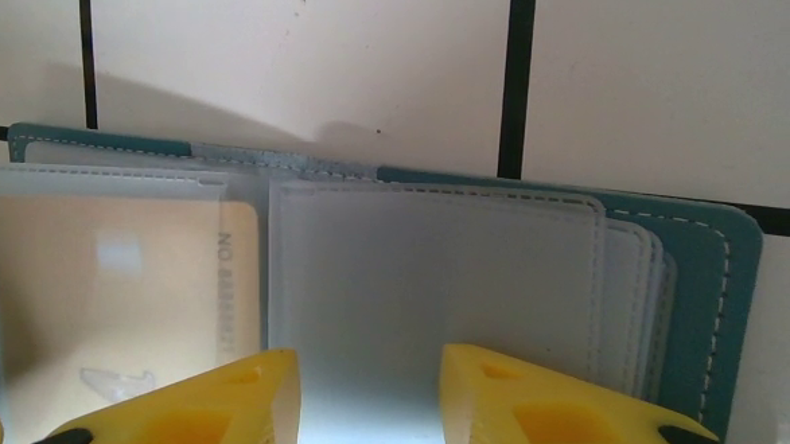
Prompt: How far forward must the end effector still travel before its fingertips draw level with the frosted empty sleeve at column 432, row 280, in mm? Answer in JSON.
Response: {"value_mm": 5}

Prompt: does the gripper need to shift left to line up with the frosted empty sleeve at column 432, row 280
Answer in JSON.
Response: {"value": false}

